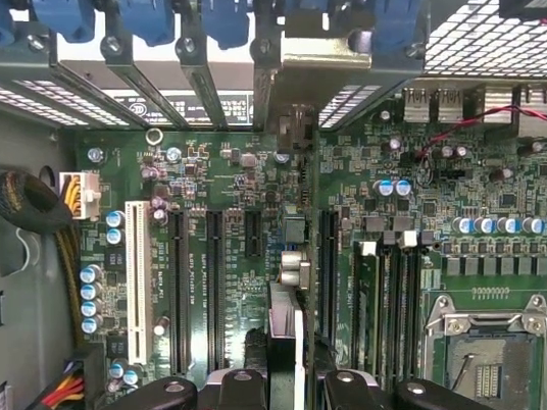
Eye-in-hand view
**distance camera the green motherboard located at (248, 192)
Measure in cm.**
22 centimetres

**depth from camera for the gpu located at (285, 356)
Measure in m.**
0.13 metres

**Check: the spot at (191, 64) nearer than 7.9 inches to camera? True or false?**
true

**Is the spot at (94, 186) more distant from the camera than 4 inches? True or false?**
true

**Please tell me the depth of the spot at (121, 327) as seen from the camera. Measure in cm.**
22 centimetres

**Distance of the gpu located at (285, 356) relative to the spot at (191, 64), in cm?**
9 centimetres

